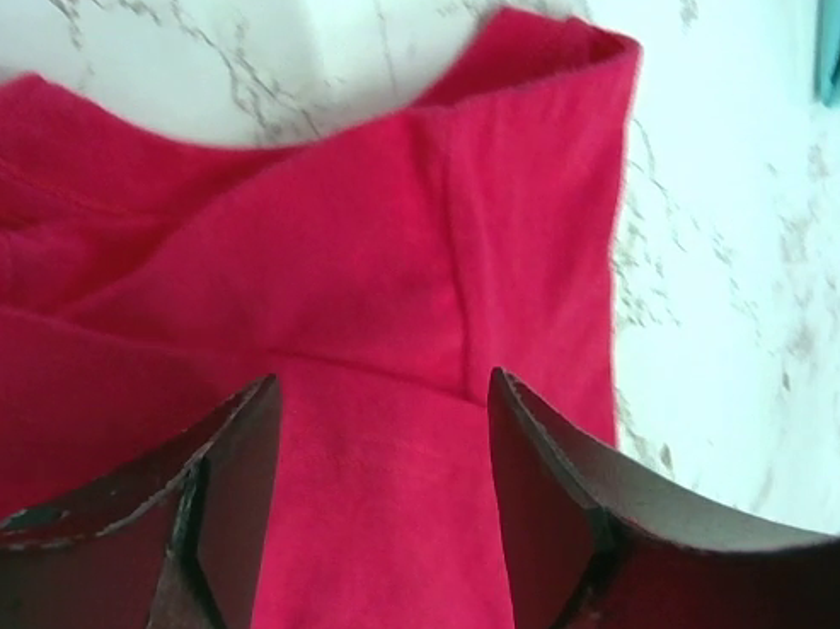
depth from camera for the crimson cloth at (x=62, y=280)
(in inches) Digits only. 5.0
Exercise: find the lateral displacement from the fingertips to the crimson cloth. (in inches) left 2.4
